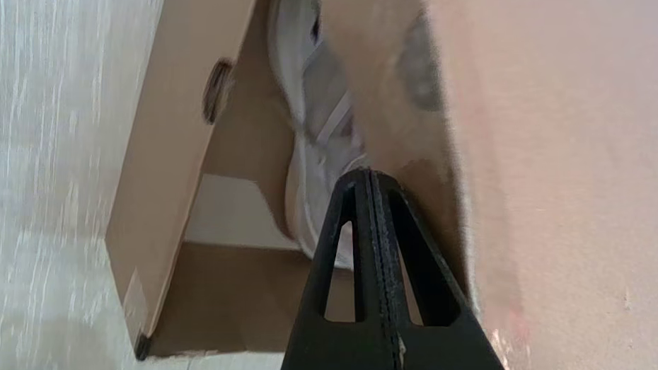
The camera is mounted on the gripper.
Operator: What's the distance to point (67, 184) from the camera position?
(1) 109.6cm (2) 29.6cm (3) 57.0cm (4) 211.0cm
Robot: 2
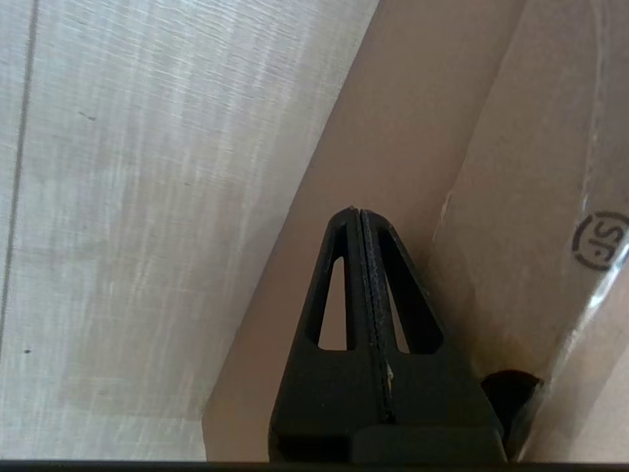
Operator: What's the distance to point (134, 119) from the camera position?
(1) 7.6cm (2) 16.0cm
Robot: 2
